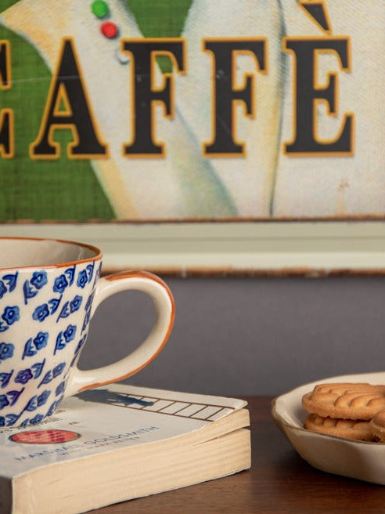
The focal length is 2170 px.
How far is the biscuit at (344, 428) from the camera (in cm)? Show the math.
Edges: (304, 423), (372, 432)
True span ≈ 3.0 cm
Span in pixels = √((372 - 304)² + (432 - 423)²) = 69 px
Distance from the camera = focal length · true span / span in pixels = 2170 · 3.0 / 69 = 94.3 cm
